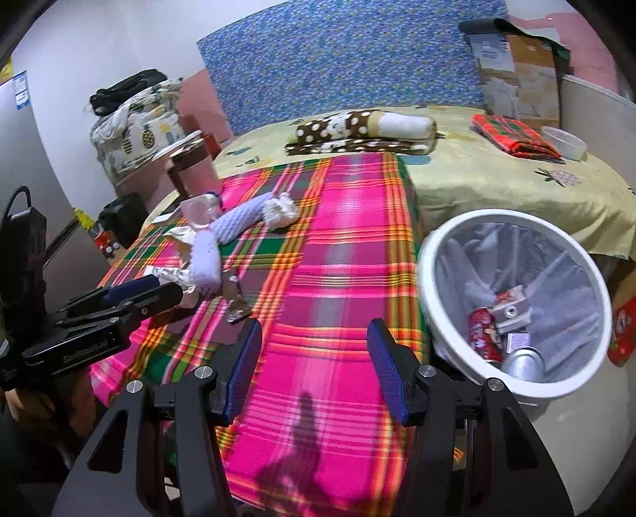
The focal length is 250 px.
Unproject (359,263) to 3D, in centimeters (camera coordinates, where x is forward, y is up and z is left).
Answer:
(25.1, 0.1, -5.0)

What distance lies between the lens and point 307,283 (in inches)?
9.76

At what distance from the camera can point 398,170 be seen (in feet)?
1.305

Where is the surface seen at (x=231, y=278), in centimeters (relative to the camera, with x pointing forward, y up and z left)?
(26.5, -1.5, 8.9)

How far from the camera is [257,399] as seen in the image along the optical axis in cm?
16.7

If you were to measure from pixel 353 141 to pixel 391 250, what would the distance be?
60.3 centimetres

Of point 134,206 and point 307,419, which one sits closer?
point 307,419

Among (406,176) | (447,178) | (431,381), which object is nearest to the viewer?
(431,381)

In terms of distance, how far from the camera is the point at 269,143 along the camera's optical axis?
104.8cm

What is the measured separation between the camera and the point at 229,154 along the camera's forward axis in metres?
1.130

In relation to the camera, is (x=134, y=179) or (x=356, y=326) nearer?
(x=356, y=326)

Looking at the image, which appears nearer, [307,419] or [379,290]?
[307,419]

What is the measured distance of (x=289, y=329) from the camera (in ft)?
0.696

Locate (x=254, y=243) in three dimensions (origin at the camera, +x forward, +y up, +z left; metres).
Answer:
(0.332, 0.030, 0.078)

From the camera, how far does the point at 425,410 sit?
5.8 centimetres

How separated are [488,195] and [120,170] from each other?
1556 millimetres

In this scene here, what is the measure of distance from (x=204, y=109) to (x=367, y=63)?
1120 millimetres

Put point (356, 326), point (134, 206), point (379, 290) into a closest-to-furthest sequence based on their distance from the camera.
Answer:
point (356, 326) → point (379, 290) → point (134, 206)

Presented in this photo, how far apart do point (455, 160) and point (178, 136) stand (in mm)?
1293

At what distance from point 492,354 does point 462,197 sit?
373 millimetres

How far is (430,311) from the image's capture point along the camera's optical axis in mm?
183

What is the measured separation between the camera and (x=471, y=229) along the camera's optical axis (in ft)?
0.854

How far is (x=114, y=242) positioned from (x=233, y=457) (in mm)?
1361
